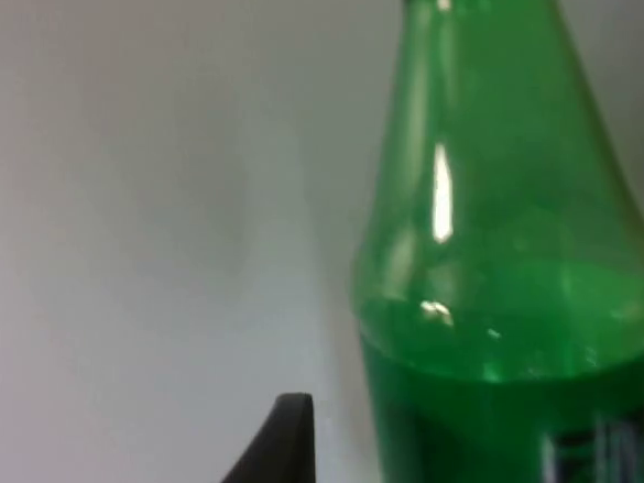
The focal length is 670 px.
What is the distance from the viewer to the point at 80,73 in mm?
150

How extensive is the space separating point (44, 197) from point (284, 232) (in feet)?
0.179

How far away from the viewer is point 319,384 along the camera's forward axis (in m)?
0.174

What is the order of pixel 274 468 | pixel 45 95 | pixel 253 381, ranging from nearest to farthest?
pixel 274 468 < pixel 45 95 < pixel 253 381

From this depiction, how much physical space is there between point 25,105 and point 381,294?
0.297 feet

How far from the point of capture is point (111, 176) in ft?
0.510

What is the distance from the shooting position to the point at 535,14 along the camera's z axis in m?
0.155

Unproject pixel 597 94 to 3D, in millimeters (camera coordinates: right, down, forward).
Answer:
(67, -36, 165)

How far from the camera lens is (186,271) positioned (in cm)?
16.3

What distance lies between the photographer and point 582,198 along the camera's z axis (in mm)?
162

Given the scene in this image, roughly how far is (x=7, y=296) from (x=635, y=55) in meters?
0.160

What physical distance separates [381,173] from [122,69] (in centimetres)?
6.3

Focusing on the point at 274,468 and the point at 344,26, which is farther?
the point at 344,26

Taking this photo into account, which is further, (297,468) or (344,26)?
(344,26)

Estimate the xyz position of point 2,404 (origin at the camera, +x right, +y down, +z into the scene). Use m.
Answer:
(-0.077, 0.039, 0.165)

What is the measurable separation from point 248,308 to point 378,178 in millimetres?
45

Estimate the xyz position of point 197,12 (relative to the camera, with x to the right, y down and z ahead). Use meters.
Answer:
(-0.027, -0.050, 0.150)

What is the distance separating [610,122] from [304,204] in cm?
7.8

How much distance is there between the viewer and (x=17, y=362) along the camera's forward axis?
0.535 ft

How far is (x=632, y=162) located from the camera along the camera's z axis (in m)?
0.170

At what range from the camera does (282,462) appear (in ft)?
0.293

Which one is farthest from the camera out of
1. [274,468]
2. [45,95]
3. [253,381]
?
[253,381]
